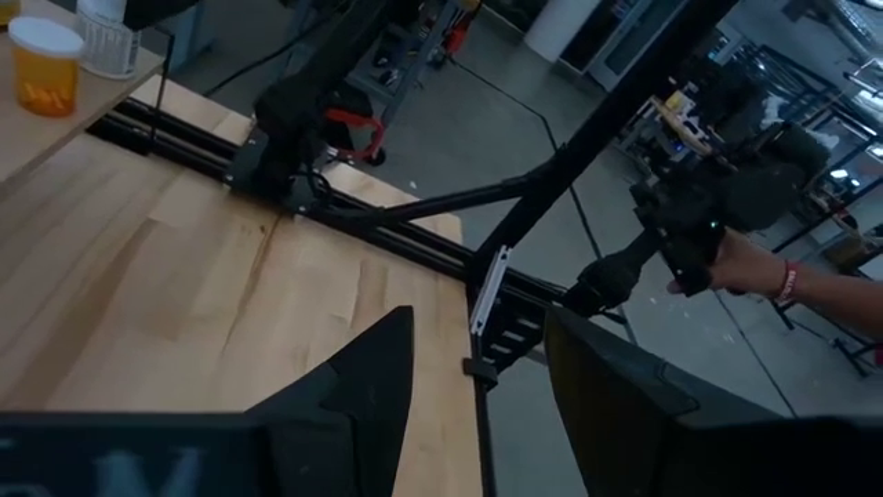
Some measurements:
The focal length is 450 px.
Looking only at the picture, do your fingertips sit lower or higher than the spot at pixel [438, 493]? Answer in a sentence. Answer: In the picture, the fingertips appear higher than the spot at pixel [438, 493].
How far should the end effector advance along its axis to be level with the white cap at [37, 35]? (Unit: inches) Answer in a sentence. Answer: The forward offset of the white cap at [37, 35] from the gripper's fingertips along the gripper's axis is 11.3 in.
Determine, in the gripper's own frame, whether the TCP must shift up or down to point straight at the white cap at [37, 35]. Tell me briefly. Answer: Move the gripper up.
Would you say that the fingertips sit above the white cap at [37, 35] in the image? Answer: No.
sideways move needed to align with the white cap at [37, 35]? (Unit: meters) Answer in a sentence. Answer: The arm's lateral step to align the jaws with the white cap at [37, 35] is 0.330 m to the left.
